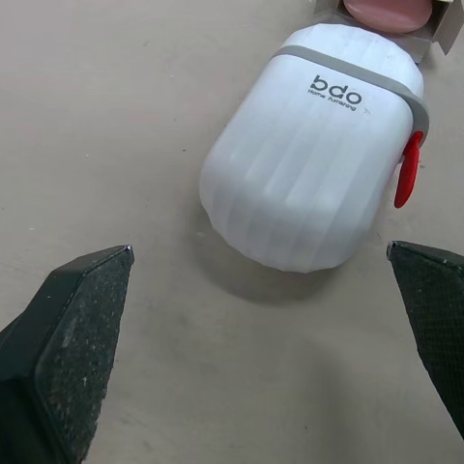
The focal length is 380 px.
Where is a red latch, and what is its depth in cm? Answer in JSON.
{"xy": [407, 169], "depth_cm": 14.8}
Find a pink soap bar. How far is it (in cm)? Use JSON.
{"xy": [388, 14], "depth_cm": 19.1}
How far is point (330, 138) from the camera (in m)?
0.130
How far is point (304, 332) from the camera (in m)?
0.133
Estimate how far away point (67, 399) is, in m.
0.062
